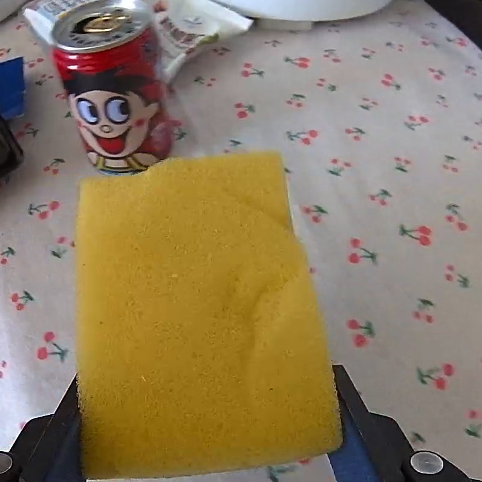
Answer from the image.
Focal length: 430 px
the yellow rectangular foam sponge at pixel 196,307 breadth: 62 mm
nearest to cam (the red cartoon-face drink can at pixel 115,89|the yellow rectangular foam sponge at pixel 196,307): the yellow rectangular foam sponge
Distance (the yellow rectangular foam sponge at pixel 196,307, the red cartoon-face drink can at pixel 115,89): 123 mm
